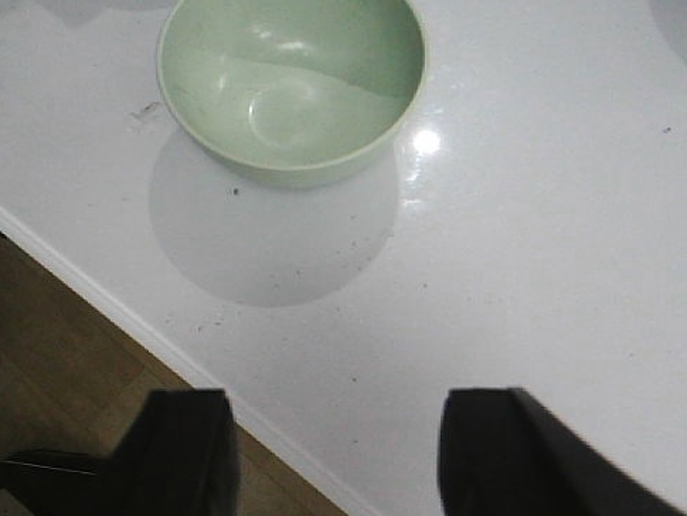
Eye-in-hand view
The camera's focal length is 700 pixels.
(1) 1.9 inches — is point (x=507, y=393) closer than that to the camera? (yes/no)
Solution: No.
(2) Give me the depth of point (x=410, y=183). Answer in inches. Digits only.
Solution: 15.2
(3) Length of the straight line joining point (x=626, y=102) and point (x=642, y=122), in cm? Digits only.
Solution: 1.5
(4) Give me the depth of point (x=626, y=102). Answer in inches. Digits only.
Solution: 16.1
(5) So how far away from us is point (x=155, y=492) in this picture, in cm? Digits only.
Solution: 8.6
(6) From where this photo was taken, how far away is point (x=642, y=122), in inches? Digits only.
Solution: 15.9
